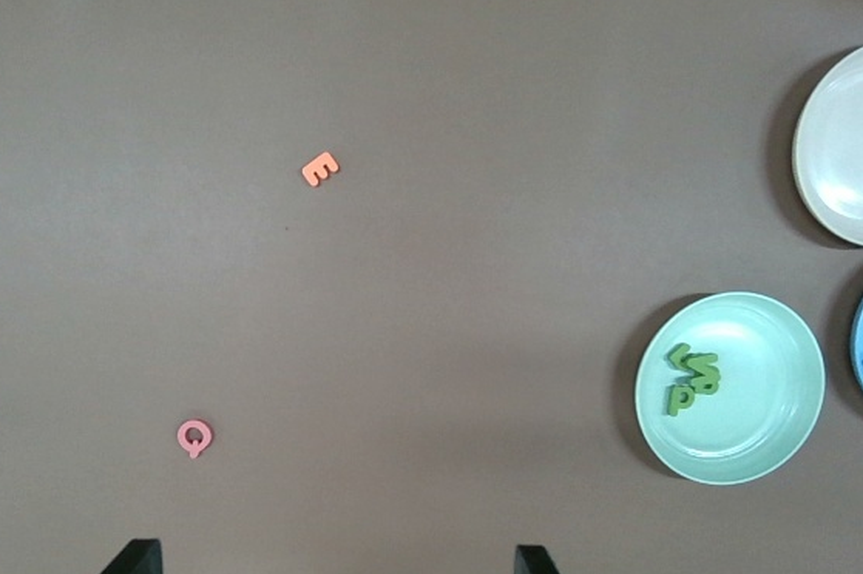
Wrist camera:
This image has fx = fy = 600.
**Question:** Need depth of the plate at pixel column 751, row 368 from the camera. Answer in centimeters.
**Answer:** The plate at pixel column 751, row 368 sits about 62.0 cm away.

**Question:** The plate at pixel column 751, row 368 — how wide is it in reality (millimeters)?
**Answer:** Looks like 200 mm.

